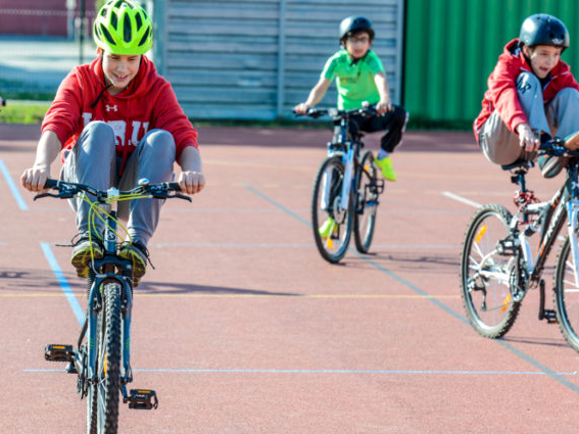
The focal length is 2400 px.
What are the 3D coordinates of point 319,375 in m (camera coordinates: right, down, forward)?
(0.14, 0.77, 11.72)

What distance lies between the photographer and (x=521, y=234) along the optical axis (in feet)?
42.3

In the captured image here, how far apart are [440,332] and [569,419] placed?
3.24 meters

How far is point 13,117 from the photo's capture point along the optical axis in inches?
1667

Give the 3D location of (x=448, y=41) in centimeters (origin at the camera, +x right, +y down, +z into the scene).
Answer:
(291, -321, 4386)

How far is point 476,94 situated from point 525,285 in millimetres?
31434

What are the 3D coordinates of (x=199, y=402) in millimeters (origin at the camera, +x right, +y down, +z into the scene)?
(-400, 827, 10693)

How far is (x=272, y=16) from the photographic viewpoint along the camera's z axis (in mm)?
43853

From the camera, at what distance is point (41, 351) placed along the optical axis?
487 inches

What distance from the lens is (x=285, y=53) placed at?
144 feet

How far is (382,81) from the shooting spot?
59.7ft

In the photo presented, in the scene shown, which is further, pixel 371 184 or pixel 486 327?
pixel 371 184

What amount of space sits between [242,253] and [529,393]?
294 inches

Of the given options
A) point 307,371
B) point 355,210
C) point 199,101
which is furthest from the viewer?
point 199,101

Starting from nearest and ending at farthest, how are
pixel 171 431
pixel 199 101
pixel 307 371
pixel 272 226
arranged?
pixel 171 431
pixel 307 371
pixel 272 226
pixel 199 101

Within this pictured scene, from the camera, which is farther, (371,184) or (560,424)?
(371,184)

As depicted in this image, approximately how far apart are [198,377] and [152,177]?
2794 mm

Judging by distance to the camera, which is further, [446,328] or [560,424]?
[446,328]

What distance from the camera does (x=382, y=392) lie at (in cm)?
1116

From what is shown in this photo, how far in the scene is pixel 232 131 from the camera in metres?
41.5

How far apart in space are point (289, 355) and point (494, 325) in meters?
1.53

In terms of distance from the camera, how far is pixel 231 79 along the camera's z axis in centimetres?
4394

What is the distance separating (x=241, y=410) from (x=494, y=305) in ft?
11.2
